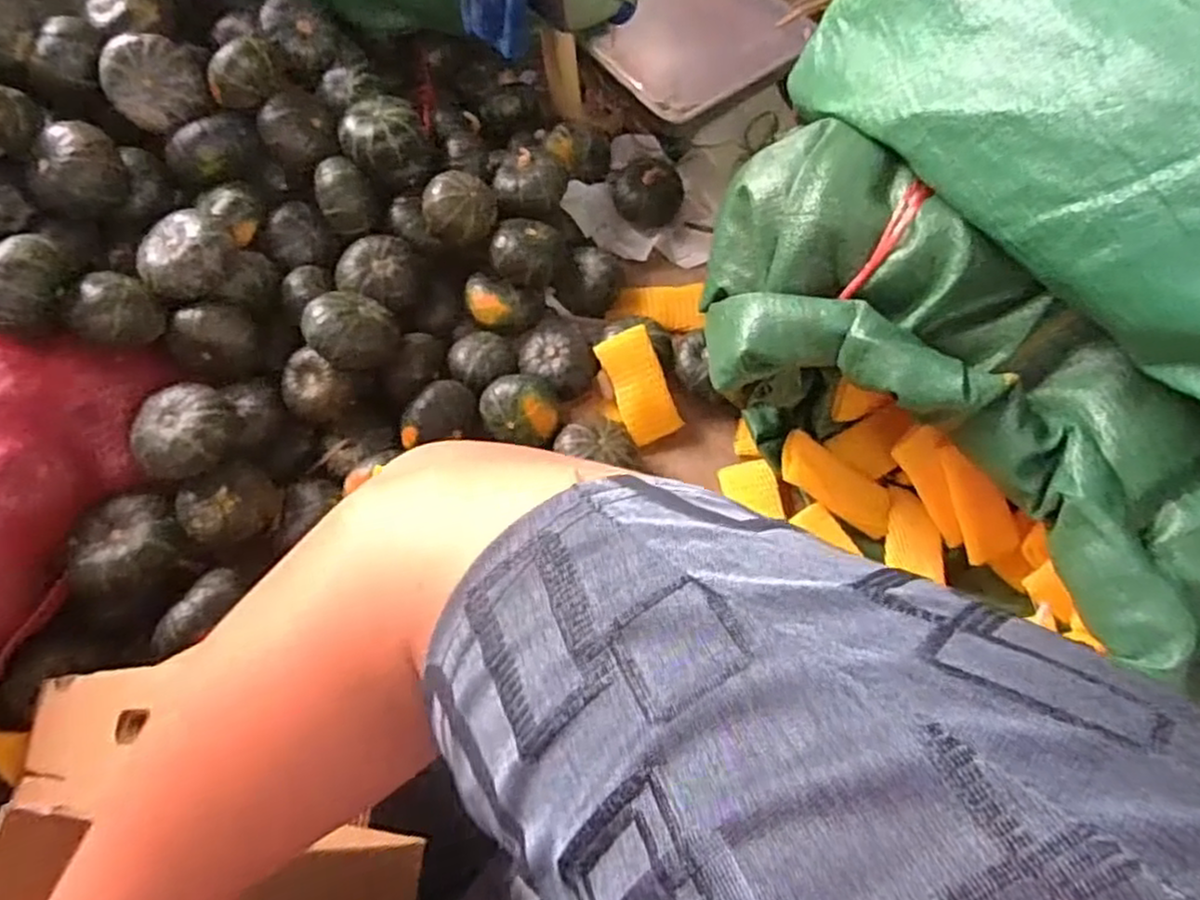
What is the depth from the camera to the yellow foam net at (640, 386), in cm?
91.9
